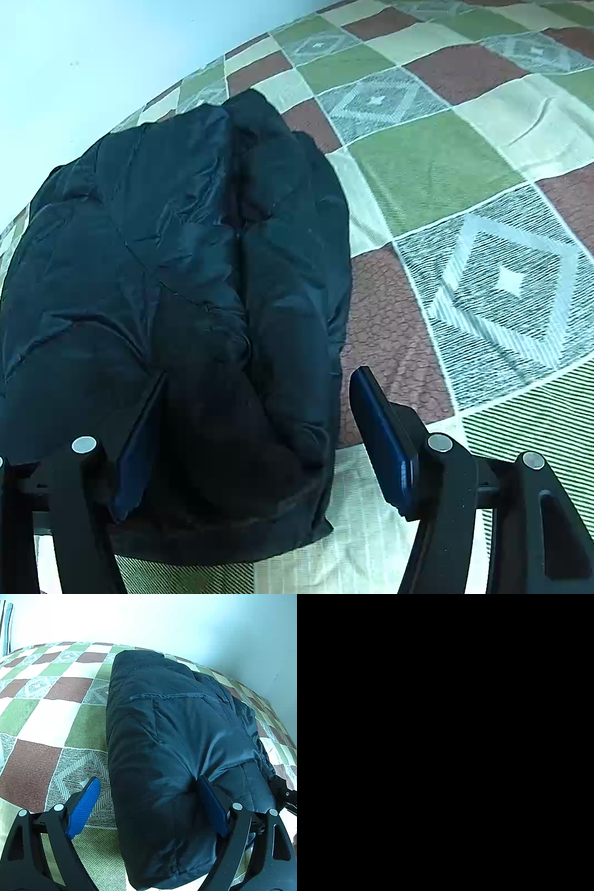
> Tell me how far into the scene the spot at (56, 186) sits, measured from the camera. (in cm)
around 20.7 centimetres
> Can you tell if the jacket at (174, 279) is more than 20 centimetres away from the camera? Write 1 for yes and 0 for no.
0
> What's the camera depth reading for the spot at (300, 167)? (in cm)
around 17.0 centimetres
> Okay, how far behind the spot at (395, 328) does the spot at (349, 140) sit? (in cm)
around 8.3 centimetres
